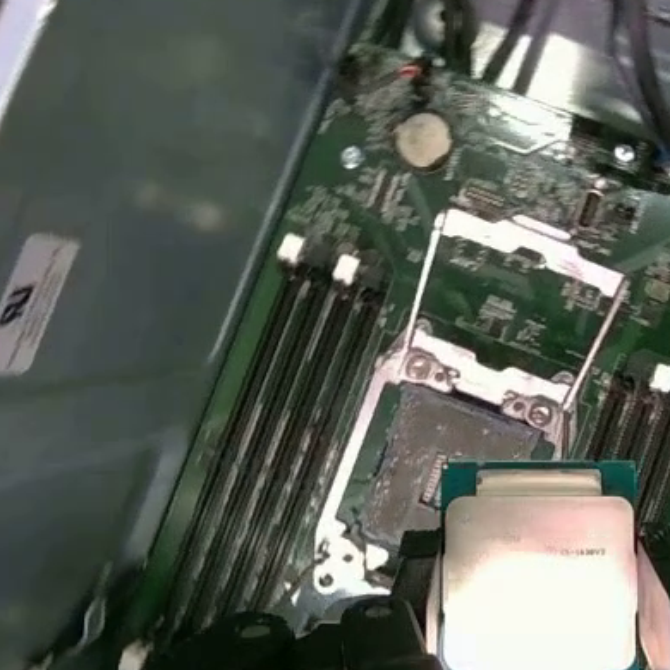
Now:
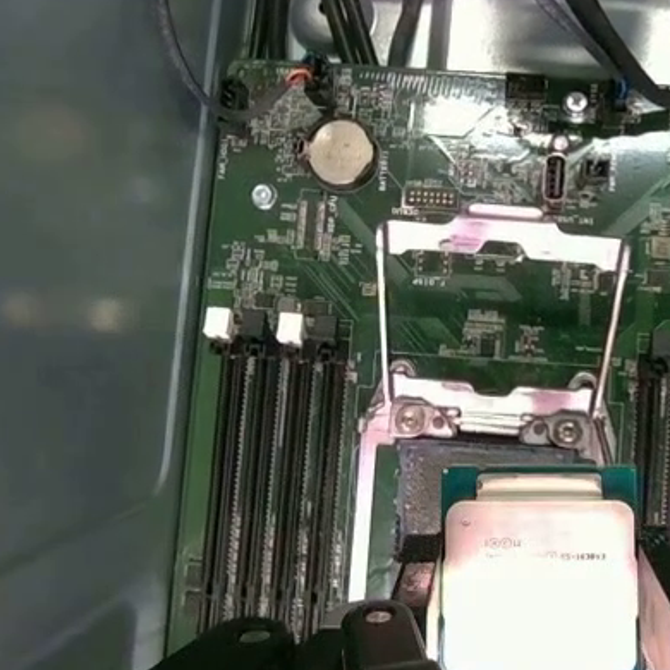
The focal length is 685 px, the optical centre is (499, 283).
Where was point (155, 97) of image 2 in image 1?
[295, 59]
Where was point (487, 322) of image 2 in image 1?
[501, 309]
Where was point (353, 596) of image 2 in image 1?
[332, 497]
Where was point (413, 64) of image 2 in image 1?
[501, 83]
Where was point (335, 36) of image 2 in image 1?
[444, 42]
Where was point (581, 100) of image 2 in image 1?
[629, 153]
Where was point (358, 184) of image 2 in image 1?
[430, 169]
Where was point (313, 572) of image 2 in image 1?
[307, 467]
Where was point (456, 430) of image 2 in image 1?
[451, 387]
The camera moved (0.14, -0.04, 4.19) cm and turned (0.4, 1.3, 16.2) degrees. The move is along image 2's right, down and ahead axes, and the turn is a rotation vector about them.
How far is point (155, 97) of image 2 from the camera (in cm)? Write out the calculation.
Match in image 1: (295, 59)
Lens distortion: small
Without the rotation = (295, 59) rotated by (-0.4, -1.3, -16.2) degrees = (224, 131)
Disparity in x = 224 − 155 = 69 px
Pixels from centre = 224 − 499 = -275 px
Depth = (focal length × move right − pixels from centre × move ahead) ÷ disparity = (685 × 0.14 − (-275) × 4.19) ÷ 69 = (95.9 − (-1152.25)) ÷ 69 = 1248.15 ÷ 69 = 18.1 cm
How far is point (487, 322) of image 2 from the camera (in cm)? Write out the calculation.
Match in image 1: (501, 309)
Lens distortion: small
Without the rotation = (501, 309) rotated by (-0.4, -1.3, -16.2) degrees = (494, 314)
Disparity in y = 314 − 322 = -8 px, too small to triangulate
Depth by eye ≈ 20.8 cm
